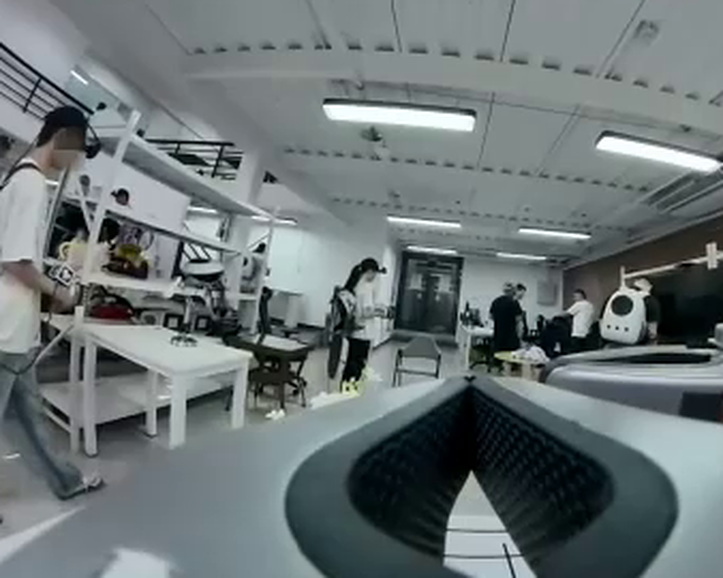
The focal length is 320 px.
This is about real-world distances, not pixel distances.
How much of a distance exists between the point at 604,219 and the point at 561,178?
125.7 centimetres

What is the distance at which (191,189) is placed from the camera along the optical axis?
114.16 inches

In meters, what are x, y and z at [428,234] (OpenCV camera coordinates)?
(0.997, -0.819, 4.801)

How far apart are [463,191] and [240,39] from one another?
3299mm

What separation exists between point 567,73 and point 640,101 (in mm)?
618

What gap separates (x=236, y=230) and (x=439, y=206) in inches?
117.07

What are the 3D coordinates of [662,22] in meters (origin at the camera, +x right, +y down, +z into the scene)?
(1.636, -1.522, 0.897)

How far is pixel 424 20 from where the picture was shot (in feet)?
5.269

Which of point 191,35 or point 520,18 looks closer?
point 520,18

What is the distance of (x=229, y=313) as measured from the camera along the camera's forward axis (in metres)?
3.604

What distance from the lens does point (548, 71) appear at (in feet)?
5.427

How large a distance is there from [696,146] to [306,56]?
12.116ft

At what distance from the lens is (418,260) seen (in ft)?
16.345

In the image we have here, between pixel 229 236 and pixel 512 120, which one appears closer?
pixel 512 120

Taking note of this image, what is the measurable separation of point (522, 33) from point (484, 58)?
366mm

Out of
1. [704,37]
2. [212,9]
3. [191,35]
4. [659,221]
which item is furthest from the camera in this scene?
[659,221]

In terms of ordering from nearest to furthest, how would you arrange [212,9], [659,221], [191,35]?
1. [212,9]
2. [191,35]
3. [659,221]

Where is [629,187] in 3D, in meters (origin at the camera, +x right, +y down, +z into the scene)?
(3.396, -1.221, 3.030)

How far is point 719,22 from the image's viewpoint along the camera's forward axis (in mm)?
663

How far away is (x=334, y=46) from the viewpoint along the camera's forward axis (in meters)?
2.038

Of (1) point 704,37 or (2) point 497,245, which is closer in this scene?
(1) point 704,37

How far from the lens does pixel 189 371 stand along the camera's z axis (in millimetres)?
1590

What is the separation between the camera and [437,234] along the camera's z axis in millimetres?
4760
